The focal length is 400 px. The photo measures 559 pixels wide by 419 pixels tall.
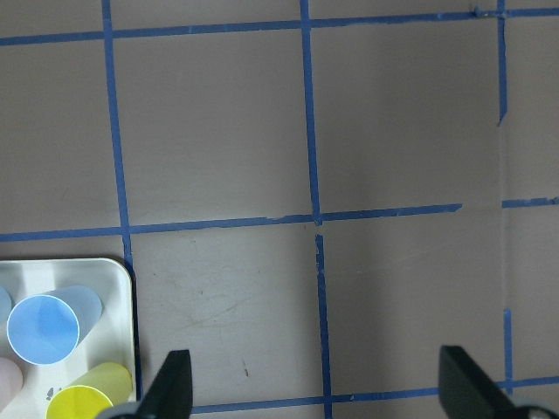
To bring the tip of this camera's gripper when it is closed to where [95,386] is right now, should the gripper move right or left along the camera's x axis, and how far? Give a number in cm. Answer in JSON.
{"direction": "left", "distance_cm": 21.4}

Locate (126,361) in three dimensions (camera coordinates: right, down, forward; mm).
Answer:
(-196, 190, 509)

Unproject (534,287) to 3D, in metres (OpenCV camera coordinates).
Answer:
(0.329, 0.100, 0.527)

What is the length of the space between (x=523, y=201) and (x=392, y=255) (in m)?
0.183

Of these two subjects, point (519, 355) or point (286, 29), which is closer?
point (286, 29)

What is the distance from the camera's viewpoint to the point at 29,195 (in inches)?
19.61

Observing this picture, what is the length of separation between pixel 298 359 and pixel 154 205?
0.880ft

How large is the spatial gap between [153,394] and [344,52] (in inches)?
18.58

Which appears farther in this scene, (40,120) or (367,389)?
(367,389)

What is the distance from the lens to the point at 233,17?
19.43 inches

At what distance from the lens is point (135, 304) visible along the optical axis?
20.08 inches

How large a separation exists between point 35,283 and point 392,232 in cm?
45.1

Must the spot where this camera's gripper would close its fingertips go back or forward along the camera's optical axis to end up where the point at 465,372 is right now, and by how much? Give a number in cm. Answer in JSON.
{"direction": "back", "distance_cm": 3.5}

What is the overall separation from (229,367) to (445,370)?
0.425 m

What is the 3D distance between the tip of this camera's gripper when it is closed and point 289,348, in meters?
0.380

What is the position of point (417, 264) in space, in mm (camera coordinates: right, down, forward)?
(173, 69, 519)

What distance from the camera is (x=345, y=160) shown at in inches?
20.01

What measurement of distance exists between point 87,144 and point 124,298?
0.644ft

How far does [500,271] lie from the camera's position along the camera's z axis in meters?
0.524

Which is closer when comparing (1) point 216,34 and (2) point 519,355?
(1) point 216,34

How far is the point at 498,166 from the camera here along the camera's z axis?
51.5cm

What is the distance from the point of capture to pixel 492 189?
517mm

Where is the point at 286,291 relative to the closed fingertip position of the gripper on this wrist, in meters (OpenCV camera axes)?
(-0.006, 0.046, 0.356)

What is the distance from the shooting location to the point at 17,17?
19.09 inches

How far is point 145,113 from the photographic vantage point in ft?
1.631
